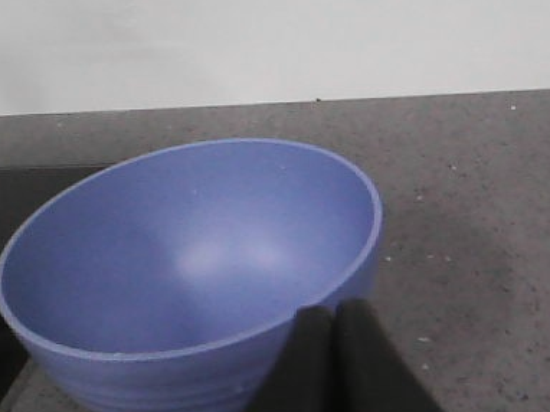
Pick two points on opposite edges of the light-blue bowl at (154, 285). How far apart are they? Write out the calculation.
Actual size ≈ 14.7 cm
Opposite edges: (60, 385), (314, 147)
Apparent size = √((314 − 60)² + (385 − 147)²) = 348 px
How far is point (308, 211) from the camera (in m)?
0.332
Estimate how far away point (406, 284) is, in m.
0.350
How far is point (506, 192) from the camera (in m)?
0.416
